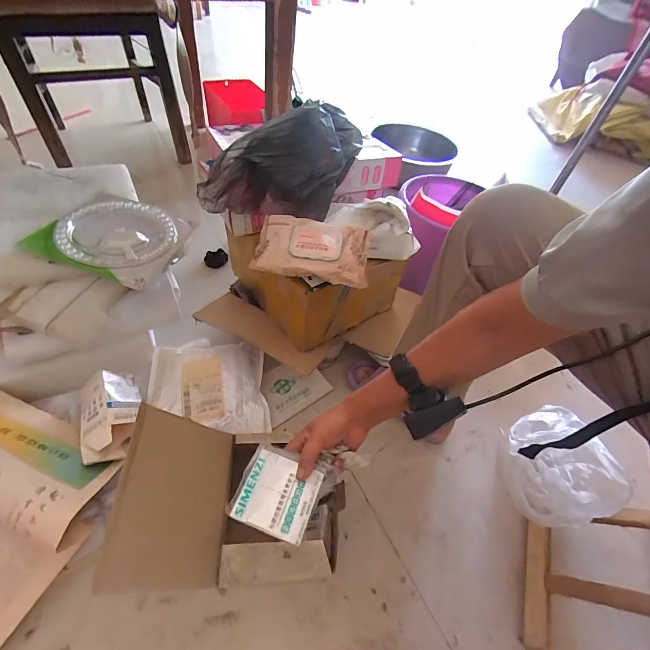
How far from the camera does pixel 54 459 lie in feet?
1.69

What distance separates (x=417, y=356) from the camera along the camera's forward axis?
0.41 m

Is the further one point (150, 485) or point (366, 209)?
point (366, 209)

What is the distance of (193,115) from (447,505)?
5.871ft

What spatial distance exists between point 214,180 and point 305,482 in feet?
1.63

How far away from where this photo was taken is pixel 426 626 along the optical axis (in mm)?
514

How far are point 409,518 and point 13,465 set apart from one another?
61.9 centimetres

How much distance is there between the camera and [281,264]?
0.53 m

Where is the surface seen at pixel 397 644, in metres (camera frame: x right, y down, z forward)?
(0.105, 0.463, 0.495)

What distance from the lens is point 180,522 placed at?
1.479 ft

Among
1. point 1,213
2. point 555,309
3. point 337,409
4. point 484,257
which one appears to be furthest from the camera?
point 1,213

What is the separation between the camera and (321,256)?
1.724 ft

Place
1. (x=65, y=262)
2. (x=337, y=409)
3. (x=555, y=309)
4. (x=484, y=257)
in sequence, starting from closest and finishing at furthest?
(x=555, y=309) < (x=484, y=257) < (x=337, y=409) < (x=65, y=262)

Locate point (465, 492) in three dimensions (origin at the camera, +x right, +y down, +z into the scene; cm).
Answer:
(26.9, 31.9, 65.2)

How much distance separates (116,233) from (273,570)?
65.8 cm

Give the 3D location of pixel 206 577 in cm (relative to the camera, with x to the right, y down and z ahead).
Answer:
(-15.1, 32.0, 43.4)

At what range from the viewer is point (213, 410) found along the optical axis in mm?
633

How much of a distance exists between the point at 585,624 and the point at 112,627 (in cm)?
71.2

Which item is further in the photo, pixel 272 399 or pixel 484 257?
pixel 272 399

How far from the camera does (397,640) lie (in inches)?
19.60

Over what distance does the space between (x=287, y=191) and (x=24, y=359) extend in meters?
0.56

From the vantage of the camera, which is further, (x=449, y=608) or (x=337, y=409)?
(x=449, y=608)

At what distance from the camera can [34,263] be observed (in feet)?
2.04
